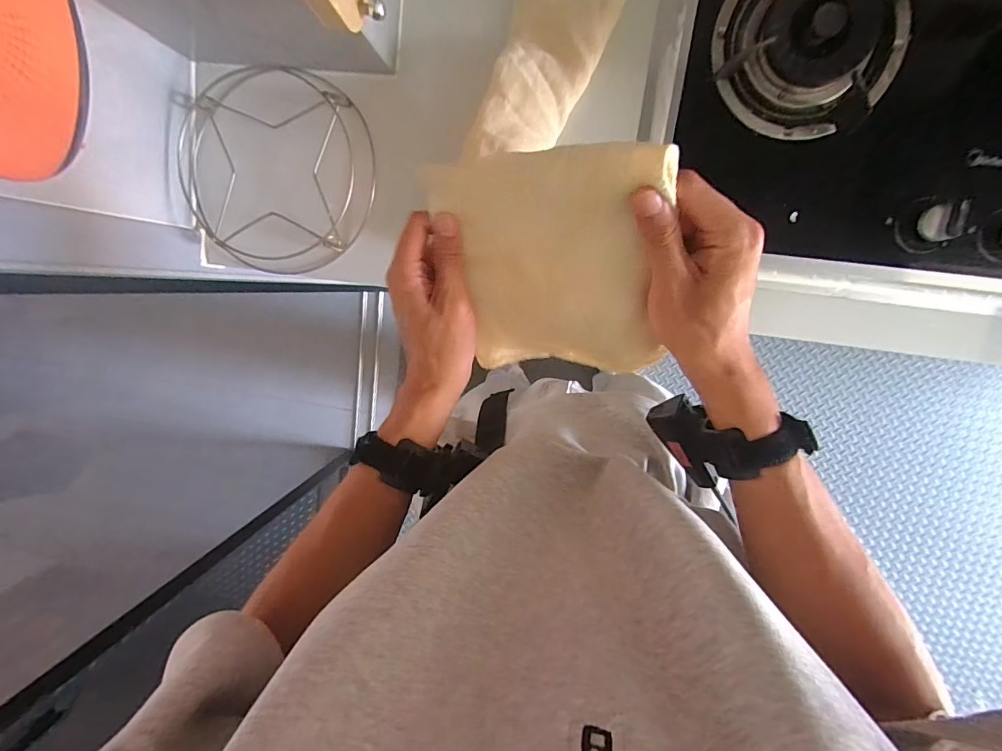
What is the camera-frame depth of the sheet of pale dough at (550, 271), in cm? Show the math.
Edge pixels: (425, 199), (676, 199)
Real span across the view ≈ 17.2 cm
Apparent span = 676 − 425 = 251 px
Focal length ≈ 470 px
Depth = focal length × real span / apparent span = 470 × 17.2 / 251 = 32.2 cm
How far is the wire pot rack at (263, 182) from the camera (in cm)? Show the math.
Edge pixels: (277, 66), (277, 275)
Real span across the view ≈ 27.2 cm
Apparent span = 275 − 66 = 209 px
Depth = focal length × real span / apparent span = 470 × 27.2 / 209 = 61.2 cm
